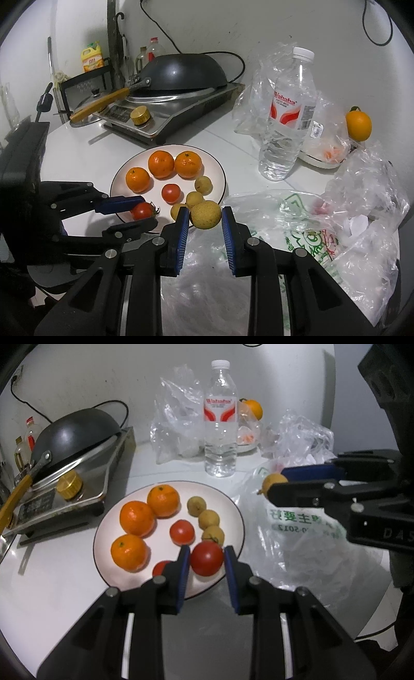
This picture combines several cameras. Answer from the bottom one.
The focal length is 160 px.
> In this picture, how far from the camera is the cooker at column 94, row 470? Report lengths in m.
0.195 m
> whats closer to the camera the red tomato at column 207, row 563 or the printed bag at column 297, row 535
The red tomato
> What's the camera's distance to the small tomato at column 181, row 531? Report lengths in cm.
16.6 cm
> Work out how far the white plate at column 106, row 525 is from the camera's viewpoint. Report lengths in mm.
175 mm
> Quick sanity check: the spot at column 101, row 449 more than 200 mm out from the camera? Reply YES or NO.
YES
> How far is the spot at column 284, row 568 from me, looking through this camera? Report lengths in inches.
6.1 in
